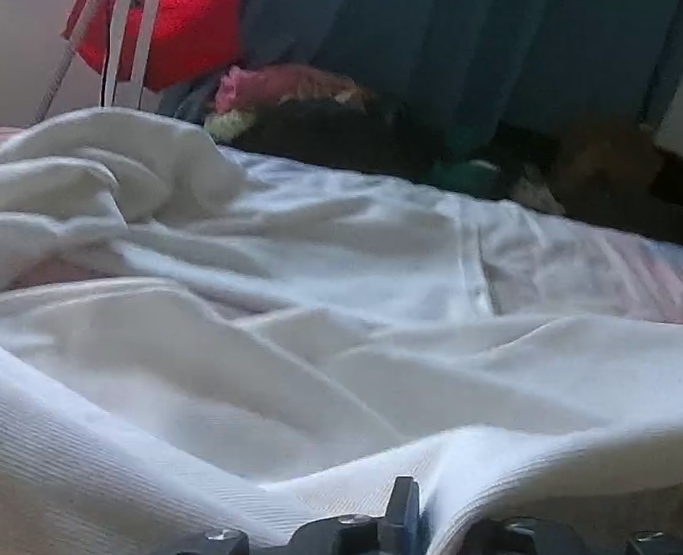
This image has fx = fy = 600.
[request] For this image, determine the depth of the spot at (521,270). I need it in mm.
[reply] Roughly 559 mm.
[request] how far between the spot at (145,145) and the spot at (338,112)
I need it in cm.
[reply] The distance is about 80.1 cm.
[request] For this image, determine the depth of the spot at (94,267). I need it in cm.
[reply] The spot at (94,267) sits about 40.5 cm away.
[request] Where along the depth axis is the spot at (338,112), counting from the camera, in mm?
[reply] Roughly 1270 mm from the viewpoint.
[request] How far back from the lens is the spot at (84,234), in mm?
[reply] The depth is 411 mm.
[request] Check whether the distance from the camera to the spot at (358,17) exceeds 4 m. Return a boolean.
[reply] false
